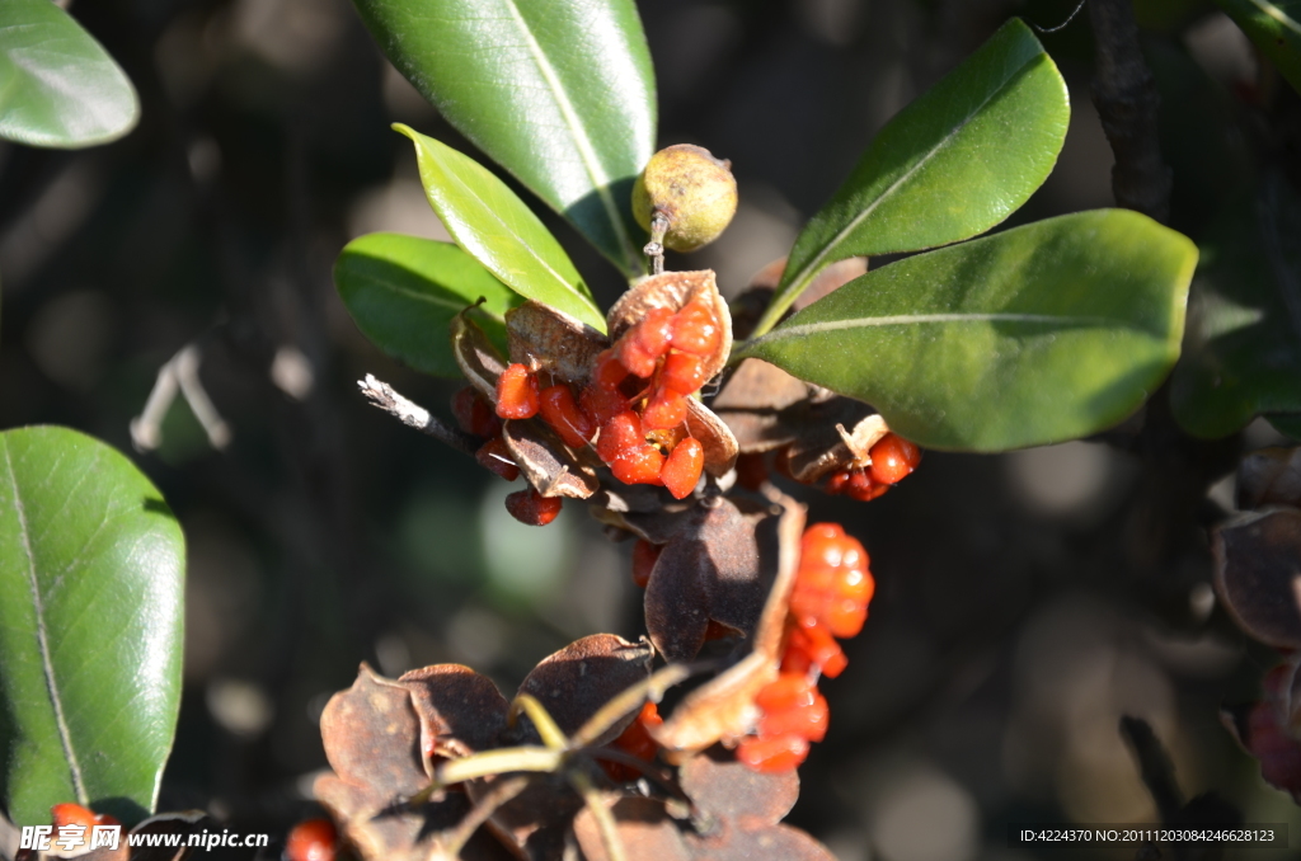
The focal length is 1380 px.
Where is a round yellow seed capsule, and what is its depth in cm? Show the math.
Position in the image: (686, 196)
Endpoints: (651, 156), (721, 231)
Span in pixels = √((721 − 651)² + (231 − 156)²) = 103 px
Actual span ≈ 1.2 cm
Distance from the camera = focal length × actual span ÷ span in pixels = 1380 × 1.2 ÷ 103 = 16.1 cm
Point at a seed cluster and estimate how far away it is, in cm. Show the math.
Position in the image: (609, 408)
Endpoints: (479, 460), (721, 339)
Span in pixels = √((721 − 479)² + (460 − 339)²) = 271 px
Actual span ≈ 3.0 cm
Distance from the camera = focal length × actual span ÷ span in pixels = 1380 × 3.0 ÷ 271 = 15.3 cm
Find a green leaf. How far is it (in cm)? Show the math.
Position in the image: (1004, 330)
Endpoints: (738, 354), (1187, 295)
Span in pixels = √((1187 − 738)² + (354 − 295)²) = 453 px
Actual span ≈ 4.5 cm
Distance from the camera = focal length × actual span ÷ span in pixels = 1380 × 4.5 ÷ 453 = 13.7 cm
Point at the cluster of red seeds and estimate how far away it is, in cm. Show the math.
Position in the image: (809, 648)
Endpoints: (770, 770), (844, 531)
Span in pixels = √((844 − 770)² + (770 − 531)²) = 250 px
Actual span ≈ 2.5 cm
Distance from the camera = focal length × actual span ÷ span in pixels = 1380 × 2.5 ÷ 250 = 13.8 cm
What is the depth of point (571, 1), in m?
0.174
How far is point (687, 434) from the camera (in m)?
0.156
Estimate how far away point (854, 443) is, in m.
0.154
